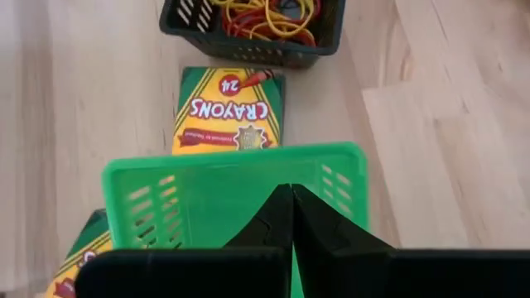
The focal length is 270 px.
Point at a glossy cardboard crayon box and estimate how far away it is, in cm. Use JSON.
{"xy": [228, 120], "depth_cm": 18.6}
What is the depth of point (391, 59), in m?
0.21
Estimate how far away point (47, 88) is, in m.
0.23
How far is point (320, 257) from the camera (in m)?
0.07
